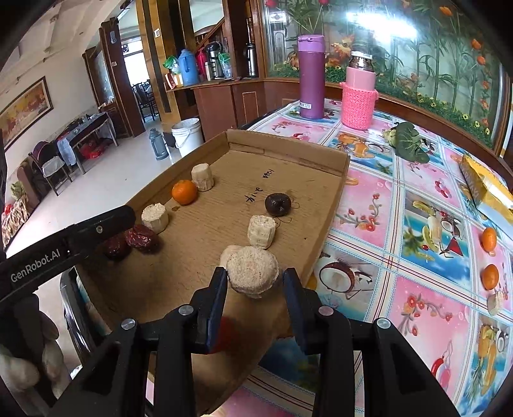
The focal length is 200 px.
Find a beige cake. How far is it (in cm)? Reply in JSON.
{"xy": [252, 268], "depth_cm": 12.1}
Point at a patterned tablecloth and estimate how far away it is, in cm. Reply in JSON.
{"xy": [368, 199], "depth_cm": 21.9}
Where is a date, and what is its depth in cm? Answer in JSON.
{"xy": [141, 238], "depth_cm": 18.0}
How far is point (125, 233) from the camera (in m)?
0.186
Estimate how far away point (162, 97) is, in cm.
169.0
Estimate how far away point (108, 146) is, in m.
2.901
